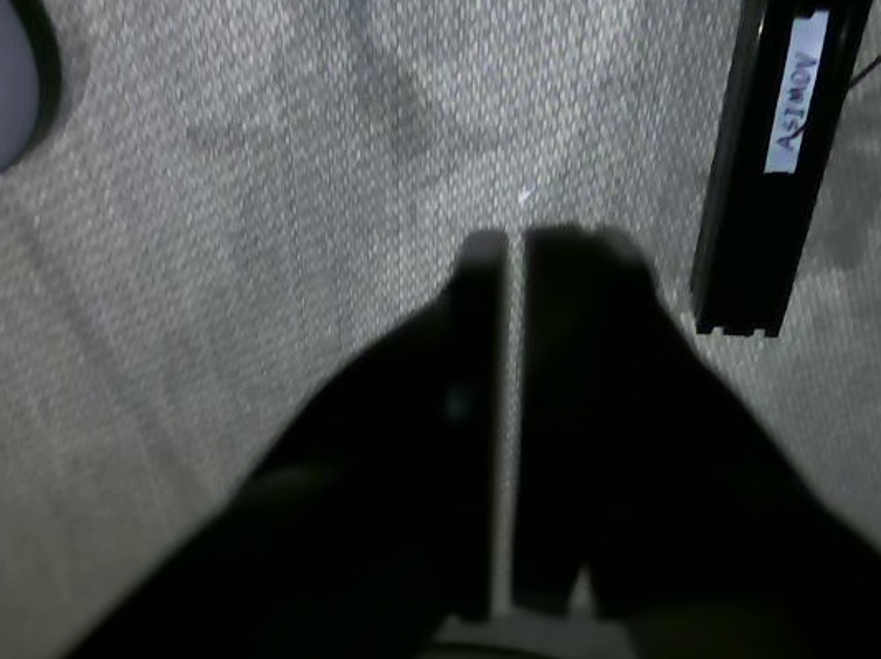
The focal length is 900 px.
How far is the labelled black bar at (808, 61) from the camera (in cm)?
51.5
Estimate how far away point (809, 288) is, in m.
0.650
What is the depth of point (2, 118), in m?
0.585
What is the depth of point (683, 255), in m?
0.649
